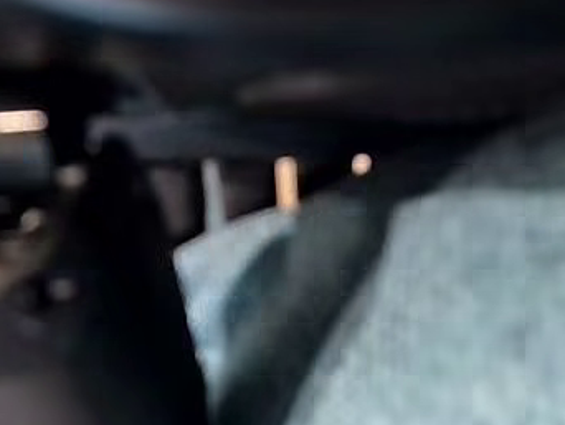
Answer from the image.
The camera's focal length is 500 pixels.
Can you tell how far the spot at pixel x=126, y=65 is from the camera? In cm, please. Return JSON.
Answer: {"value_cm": 5.9}
Compute the depth difference, the spot at pixel x=275, y=220 minus the spot at pixel x=20, y=209. In cm, please. Return JSON.
Answer: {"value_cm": 4.1}
Let me know whether the spot at pixel x=441, y=288 is farther from the camera than 10 centimetres. Return JSON.
Answer: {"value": false}
How far does the camera sit from the spot at pixel x=32, y=419? In cm, please. Return JSON.
Answer: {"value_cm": 6.8}
The spot at pixel x=190, y=364 and the spot at pixel x=32, y=419: distance? In cm, please. Return JSON.
Answer: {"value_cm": 2.6}
Compute the depth of the spot at pixel x=537, y=113 in camera coordinates. In cm, please. Return JSON.
Answer: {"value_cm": 7.3}
